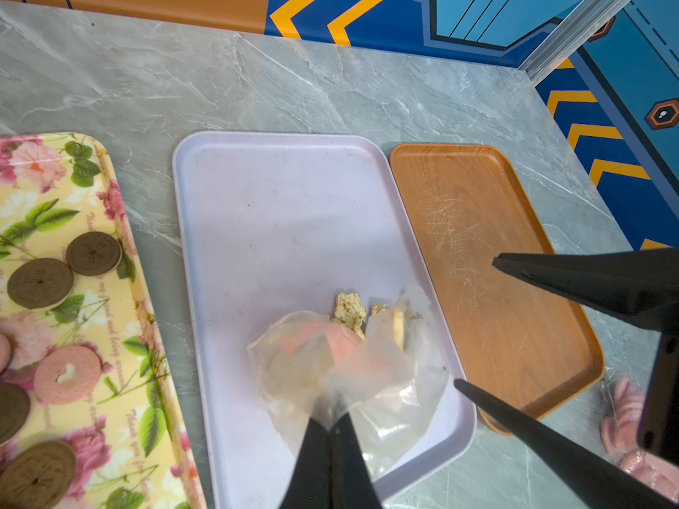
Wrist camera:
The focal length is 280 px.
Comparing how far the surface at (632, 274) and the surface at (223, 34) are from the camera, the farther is the surface at (223, 34).
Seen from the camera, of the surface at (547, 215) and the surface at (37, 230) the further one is the surface at (547, 215).
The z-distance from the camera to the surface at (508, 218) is 40 cm.
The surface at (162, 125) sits 25 cm from the camera.
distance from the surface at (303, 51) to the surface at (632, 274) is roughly 39 cm
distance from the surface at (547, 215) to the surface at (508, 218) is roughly 10 cm
